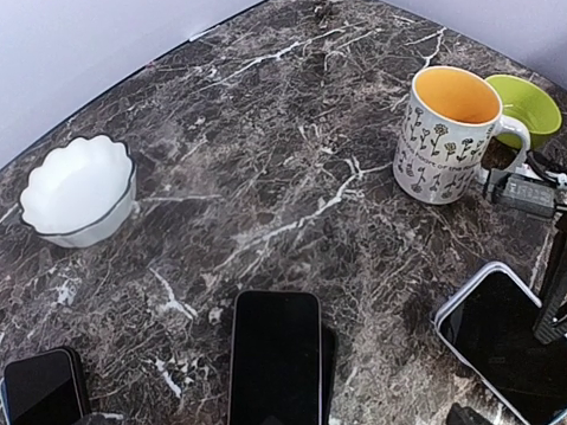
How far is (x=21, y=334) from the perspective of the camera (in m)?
0.335

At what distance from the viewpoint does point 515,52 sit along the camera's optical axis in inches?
24.74

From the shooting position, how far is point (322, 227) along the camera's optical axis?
399mm

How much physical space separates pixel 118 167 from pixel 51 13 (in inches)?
9.91

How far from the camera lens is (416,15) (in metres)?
0.655

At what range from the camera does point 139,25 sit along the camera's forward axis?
21.86 inches

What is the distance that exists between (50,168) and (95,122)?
0.121m

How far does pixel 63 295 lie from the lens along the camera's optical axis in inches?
14.22

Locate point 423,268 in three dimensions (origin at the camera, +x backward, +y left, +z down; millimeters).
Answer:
(-368, -133, 52)

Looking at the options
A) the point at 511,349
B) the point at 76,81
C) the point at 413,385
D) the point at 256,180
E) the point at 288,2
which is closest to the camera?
the point at 511,349

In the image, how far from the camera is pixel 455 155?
1.117ft

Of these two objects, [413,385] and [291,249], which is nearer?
[413,385]

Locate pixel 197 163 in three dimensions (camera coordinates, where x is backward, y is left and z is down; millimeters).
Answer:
(-453, 98, -55)

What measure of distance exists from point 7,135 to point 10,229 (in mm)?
157

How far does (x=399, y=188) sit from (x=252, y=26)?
0.395m

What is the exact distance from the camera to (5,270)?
378 millimetres

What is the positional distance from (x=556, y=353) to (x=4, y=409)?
48.6cm

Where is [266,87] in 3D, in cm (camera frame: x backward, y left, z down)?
(-53.0, 2.2, -16.9)

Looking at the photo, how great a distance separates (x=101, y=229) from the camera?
0.370 metres

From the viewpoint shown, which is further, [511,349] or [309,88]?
[309,88]

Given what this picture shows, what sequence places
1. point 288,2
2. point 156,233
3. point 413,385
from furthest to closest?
point 288,2 → point 156,233 → point 413,385

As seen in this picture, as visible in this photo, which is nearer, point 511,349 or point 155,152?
point 511,349

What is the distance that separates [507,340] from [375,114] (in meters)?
0.317
